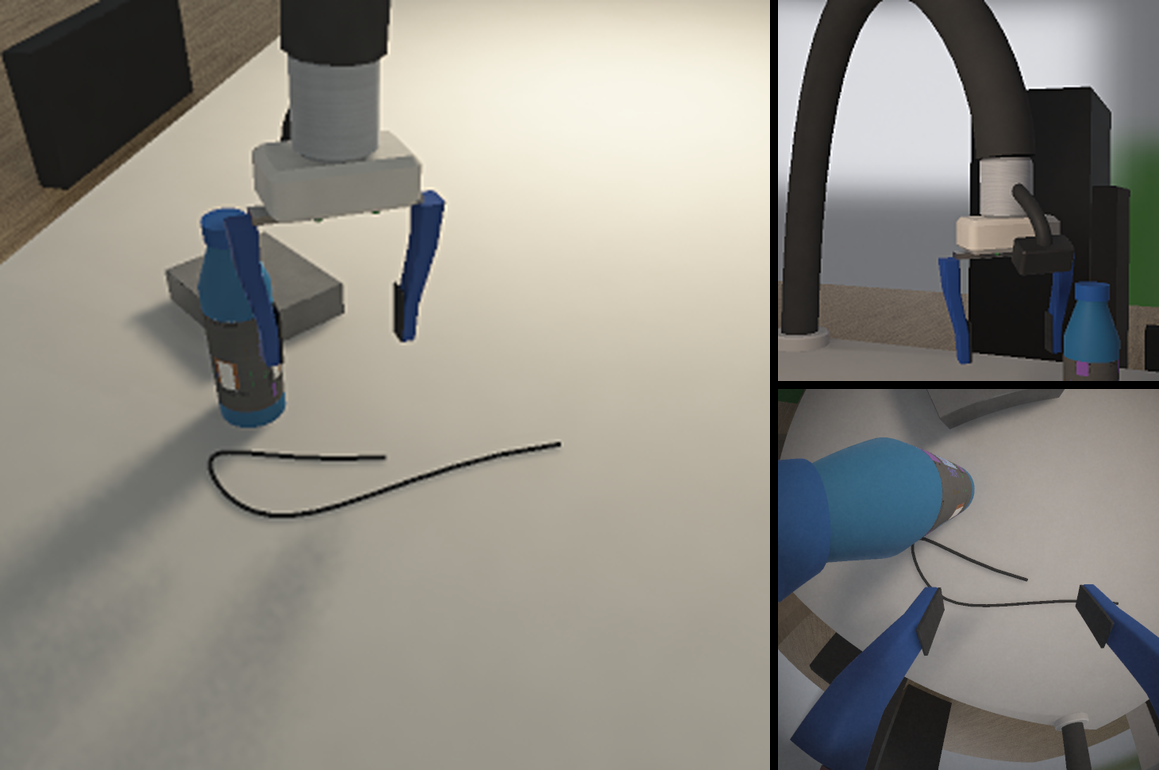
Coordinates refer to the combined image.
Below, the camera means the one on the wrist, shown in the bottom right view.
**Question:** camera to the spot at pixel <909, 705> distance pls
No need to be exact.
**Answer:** Roughly 133 centimeters from the viewpoint.

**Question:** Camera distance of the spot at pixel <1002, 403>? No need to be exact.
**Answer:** Close to 10 centimeters.

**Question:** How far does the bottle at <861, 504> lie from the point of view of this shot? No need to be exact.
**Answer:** 4 centimeters or so.

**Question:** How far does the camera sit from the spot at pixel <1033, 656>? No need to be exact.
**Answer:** I'd estimate 23 centimeters.

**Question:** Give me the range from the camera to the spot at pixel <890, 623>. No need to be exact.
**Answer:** About 25 centimeters.

